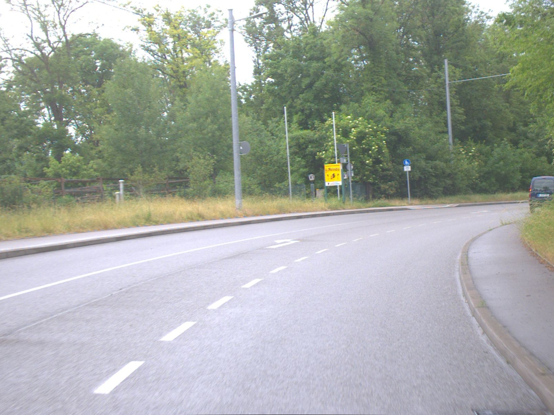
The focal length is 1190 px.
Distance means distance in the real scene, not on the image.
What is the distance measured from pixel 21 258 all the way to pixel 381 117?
54.8 metres

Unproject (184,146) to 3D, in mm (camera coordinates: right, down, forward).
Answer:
(-4497, -2942, 57905)

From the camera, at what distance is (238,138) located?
6331 centimetres

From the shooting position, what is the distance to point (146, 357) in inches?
407

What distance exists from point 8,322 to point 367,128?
63546 millimetres

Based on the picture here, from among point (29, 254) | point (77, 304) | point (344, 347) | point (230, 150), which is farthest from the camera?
point (230, 150)

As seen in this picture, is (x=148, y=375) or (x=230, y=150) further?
(x=230, y=150)

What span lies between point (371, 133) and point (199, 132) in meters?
20.1

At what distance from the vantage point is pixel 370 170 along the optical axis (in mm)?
76279

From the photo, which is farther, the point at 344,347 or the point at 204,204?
the point at 204,204

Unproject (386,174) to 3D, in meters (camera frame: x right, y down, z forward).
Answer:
(7.04, -2.13, 76.57)

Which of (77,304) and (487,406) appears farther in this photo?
(77,304)

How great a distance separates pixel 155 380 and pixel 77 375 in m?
0.62

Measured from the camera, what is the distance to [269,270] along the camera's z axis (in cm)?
2049

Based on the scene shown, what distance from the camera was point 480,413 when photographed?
26.4 ft

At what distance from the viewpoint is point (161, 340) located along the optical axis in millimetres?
11325

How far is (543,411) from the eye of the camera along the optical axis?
816 centimetres

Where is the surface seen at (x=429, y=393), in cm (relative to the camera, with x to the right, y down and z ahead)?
(113, 137, 876)

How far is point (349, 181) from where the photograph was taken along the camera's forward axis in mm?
66352

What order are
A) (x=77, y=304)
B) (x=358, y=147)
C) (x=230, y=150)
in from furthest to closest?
(x=358, y=147), (x=230, y=150), (x=77, y=304)

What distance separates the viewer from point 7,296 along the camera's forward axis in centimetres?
1559

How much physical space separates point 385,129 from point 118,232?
45355mm

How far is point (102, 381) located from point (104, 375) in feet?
1.18
